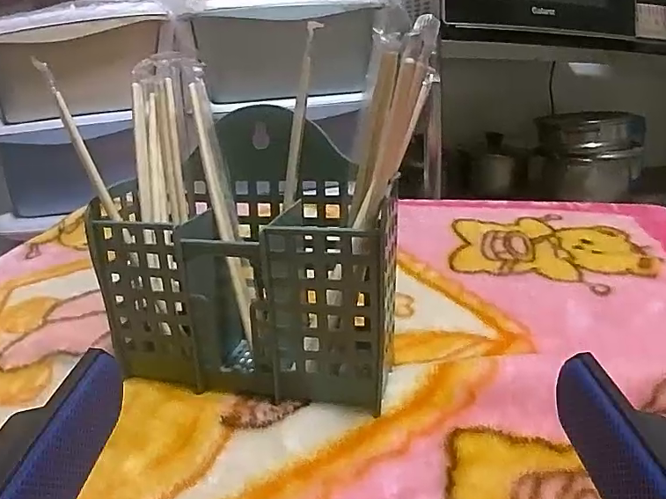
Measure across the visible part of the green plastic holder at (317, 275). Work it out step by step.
True size ≈ 17.7 cm
Opposite edges: (225, 390), (263, 105)
Size in pixels = √((263 - 225)² + (390 - 105)²) = 288 px
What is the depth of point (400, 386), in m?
0.30
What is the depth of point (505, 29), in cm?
89.2
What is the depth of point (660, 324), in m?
0.34
